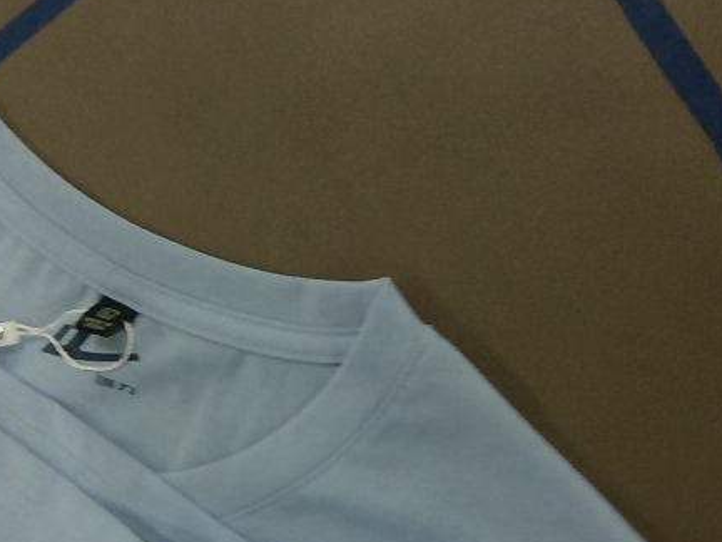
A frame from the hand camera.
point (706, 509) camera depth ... 0.206 m
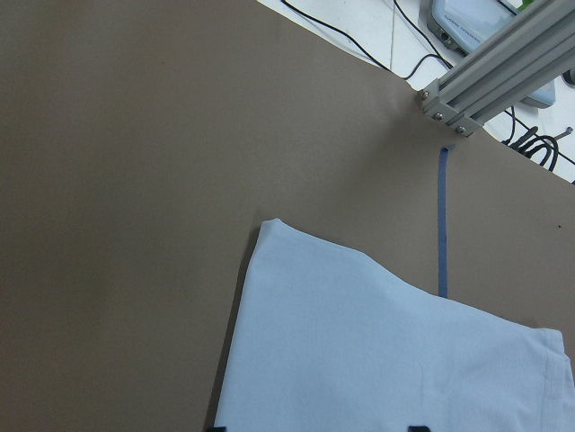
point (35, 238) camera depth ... 0.231 m
